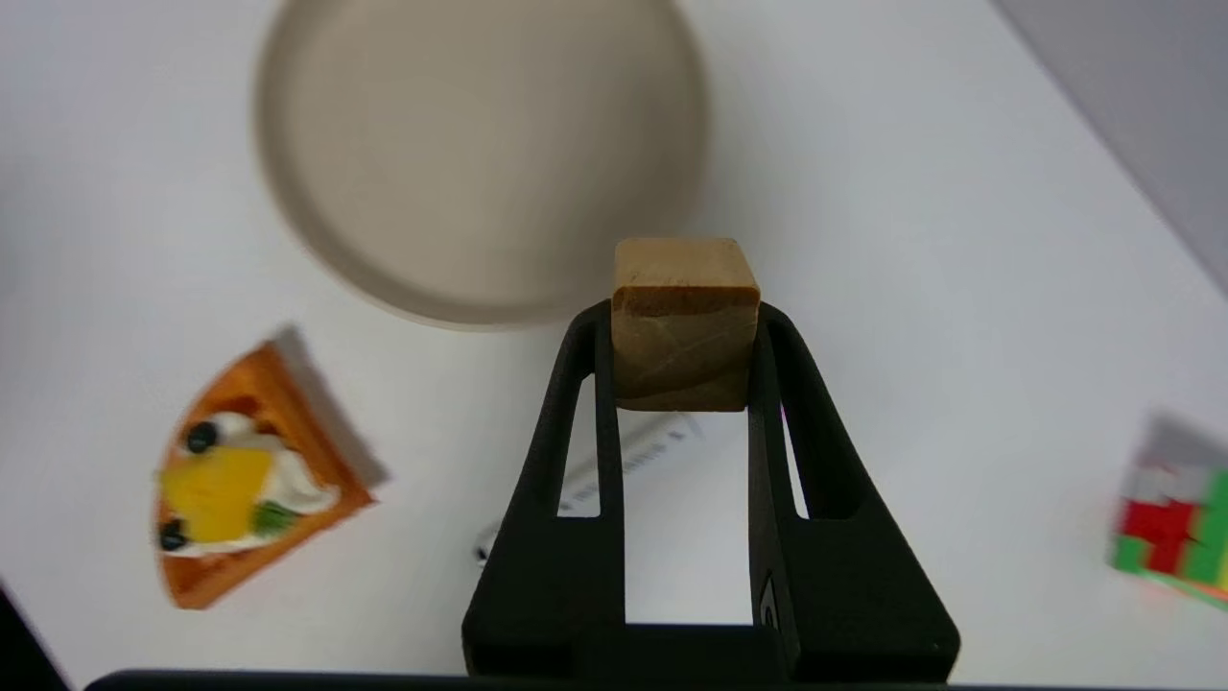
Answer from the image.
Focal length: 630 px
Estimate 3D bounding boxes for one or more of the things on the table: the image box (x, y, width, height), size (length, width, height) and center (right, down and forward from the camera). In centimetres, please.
- toy pizza slice: [154, 343, 219, 265]; [8.3, 8.1, 5.8]; [-16.3, 5.6, 26.7] cm

